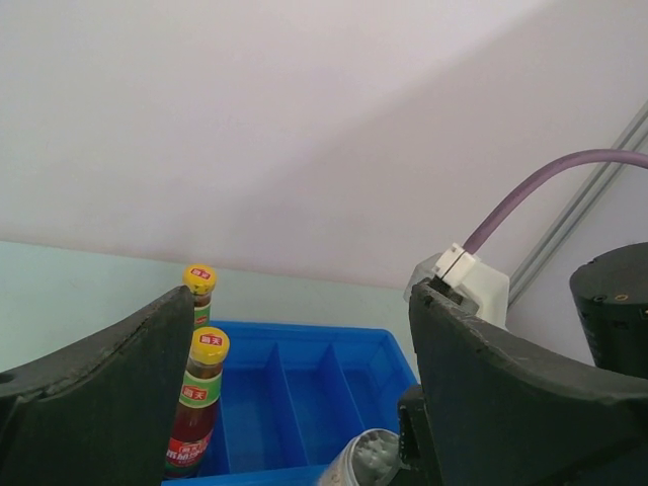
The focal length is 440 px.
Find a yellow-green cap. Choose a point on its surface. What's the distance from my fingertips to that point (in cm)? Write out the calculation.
Where the fingertips would meet: at (301, 296), depth ≈ 14.9 cm
Yellow-green cap: at (197, 277), depth ≈ 41.8 cm
Ahead = object depth − fingertip depth = 41.8 − 14.9 = 26.9 cm
Right of the fingertips ≈ -10.2 cm
Down from the fingertips ≈ 1.4 cm
Total distance = √(ahead² + right² + down²) = √(26.9² + (-10.2)² + 1.4²) = 28.8 cm
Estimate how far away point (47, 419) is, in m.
0.06
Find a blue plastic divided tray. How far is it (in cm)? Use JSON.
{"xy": [317, 380], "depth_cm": 61.8}
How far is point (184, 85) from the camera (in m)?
0.57
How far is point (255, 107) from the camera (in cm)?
60.8
